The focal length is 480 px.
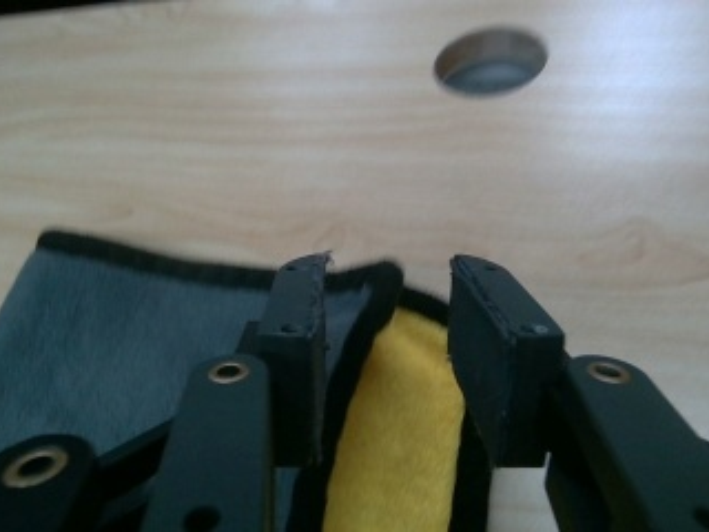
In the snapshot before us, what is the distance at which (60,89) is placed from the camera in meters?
0.314

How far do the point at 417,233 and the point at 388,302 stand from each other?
0.031 meters

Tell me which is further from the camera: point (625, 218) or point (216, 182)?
point (216, 182)

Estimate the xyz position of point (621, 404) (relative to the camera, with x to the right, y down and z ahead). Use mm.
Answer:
(36, 18, 64)

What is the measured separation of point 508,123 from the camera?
0.196 m

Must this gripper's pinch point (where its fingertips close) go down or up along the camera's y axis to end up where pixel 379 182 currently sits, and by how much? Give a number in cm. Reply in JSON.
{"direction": "up", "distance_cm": 4.0}

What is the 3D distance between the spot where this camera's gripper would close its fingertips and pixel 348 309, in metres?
0.056

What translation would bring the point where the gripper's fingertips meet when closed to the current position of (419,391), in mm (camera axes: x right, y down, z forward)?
(12, 32, 36)

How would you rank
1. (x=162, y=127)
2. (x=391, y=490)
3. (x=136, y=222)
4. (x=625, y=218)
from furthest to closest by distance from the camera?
(x=162, y=127), (x=136, y=222), (x=625, y=218), (x=391, y=490)

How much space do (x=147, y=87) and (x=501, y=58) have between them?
20.3 centimetres

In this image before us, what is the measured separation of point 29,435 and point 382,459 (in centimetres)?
13.4

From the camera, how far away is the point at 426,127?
20.6 centimetres

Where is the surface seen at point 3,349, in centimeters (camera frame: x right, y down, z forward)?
(-15.1, 3.6, 20.3)

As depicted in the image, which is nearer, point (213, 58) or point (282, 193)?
point (282, 193)

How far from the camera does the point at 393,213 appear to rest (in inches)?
7.35

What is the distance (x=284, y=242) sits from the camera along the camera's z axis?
0.636 ft

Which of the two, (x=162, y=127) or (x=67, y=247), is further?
(x=162, y=127)

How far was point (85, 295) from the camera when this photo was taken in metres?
0.207

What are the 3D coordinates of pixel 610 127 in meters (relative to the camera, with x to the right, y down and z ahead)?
(0.096, -0.052, 0.181)

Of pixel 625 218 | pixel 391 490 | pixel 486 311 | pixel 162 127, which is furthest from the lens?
pixel 162 127

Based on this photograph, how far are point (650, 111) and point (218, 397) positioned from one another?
189mm

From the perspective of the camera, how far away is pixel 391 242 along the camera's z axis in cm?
18.0

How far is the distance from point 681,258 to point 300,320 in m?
0.131

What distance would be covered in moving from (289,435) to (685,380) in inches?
4.49

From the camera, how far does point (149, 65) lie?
0.300m

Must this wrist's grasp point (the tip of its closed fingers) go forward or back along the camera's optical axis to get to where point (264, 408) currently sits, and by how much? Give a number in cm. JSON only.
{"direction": "back", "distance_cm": 5.0}

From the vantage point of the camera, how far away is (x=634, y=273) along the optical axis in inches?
5.91
